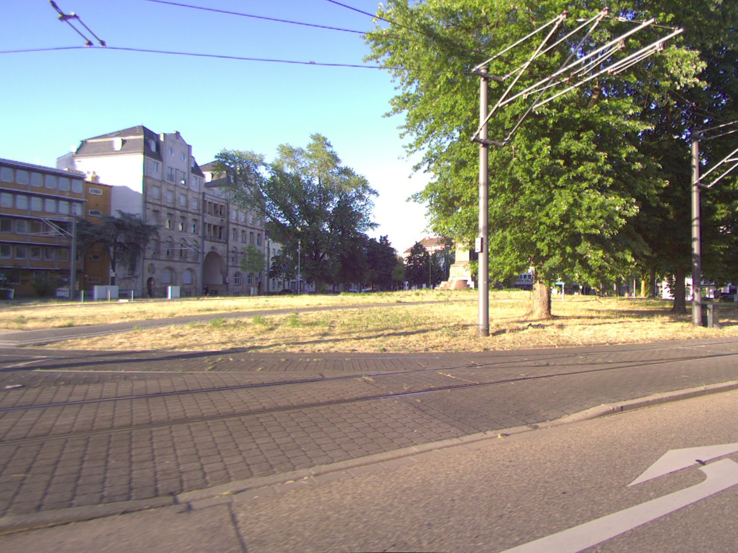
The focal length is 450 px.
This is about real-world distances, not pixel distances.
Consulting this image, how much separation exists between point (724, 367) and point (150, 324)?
14203mm

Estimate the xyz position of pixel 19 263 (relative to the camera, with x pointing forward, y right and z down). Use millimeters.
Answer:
(58261, -42232, -1494)

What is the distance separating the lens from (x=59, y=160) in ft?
246

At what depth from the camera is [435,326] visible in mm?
12875

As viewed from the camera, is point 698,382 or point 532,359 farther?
point 532,359

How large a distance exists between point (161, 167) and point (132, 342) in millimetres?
69168

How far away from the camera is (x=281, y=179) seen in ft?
188

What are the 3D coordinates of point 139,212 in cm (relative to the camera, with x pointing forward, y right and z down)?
(6832, -3316, -886)

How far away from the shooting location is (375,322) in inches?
549

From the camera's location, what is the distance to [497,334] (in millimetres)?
11992

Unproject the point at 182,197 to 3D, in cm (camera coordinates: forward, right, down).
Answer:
(7710, -3044, -1250)

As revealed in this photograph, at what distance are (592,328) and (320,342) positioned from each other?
837 centimetres

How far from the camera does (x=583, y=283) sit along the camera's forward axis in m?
15.4

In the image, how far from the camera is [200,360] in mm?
8591

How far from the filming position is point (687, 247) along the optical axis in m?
19.9

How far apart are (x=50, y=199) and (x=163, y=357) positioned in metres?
71.4

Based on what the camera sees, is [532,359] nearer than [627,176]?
Yes

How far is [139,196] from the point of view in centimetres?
6838

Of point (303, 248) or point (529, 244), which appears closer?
point (529, 244)

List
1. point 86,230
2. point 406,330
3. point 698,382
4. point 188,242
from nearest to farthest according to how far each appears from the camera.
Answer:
point 698,382 → point 406,330 → point 86,230 → point 188,242

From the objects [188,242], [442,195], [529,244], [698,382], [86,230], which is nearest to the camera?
[698,382]

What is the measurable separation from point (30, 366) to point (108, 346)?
223 cm

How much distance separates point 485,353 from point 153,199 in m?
71.3
